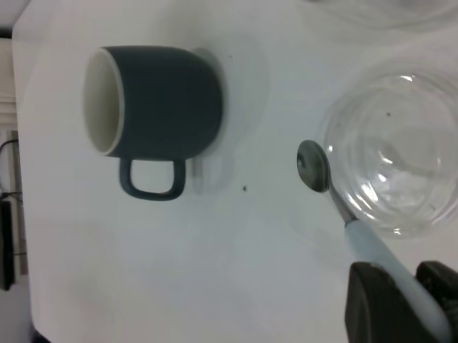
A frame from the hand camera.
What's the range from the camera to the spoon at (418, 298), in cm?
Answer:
Depth: 12.1 cm.
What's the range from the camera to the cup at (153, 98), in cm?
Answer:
Depth: 30.3 cm.
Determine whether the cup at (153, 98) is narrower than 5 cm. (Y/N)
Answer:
N.
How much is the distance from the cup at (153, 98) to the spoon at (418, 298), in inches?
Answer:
Roughly 8.9 in.
